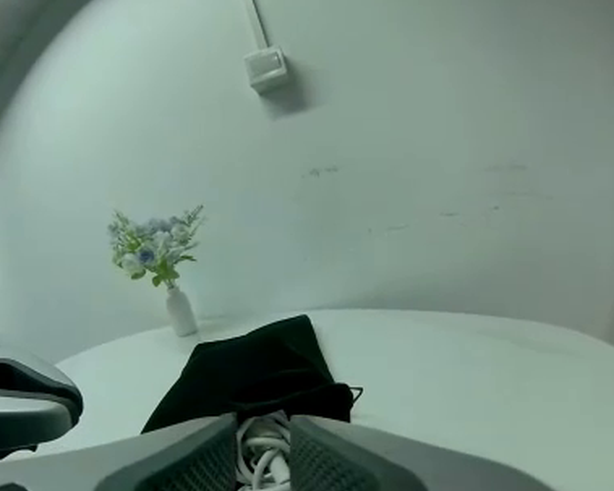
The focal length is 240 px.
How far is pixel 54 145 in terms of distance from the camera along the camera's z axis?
0.698 metres

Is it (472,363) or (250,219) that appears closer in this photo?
(472,363)

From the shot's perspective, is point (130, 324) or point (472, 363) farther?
point (130, 324)

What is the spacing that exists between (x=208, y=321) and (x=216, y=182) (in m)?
0.385

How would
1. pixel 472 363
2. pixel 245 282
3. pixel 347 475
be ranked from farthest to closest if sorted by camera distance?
1. pixel 245 282
2. pixel 472 363
3. pixel 347 475

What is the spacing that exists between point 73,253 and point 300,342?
983mm

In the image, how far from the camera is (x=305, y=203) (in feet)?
1.941

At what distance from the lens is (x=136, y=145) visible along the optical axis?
63.9 centimetres

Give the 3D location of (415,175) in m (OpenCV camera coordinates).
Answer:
(0.246, -0.161, 0.553)

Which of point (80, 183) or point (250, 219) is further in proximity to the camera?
point (80, 183)

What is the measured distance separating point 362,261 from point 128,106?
849mm

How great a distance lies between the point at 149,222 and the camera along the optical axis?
0.488 m

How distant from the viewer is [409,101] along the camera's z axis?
1.771 feet

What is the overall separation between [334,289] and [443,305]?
0.874 feet

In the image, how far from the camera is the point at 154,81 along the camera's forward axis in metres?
0.614

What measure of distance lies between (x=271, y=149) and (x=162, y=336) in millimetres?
576

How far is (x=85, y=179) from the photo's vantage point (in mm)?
682

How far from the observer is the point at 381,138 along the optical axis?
0.557 m

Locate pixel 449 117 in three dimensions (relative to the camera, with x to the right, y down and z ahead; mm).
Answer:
(332, -301, 530)

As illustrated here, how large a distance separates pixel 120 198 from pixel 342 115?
2.294ft

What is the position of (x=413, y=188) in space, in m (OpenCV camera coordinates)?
(0.242, -0.132, 0.555)

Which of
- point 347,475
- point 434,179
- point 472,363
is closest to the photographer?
point 347,475

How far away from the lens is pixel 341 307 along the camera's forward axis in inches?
23.29
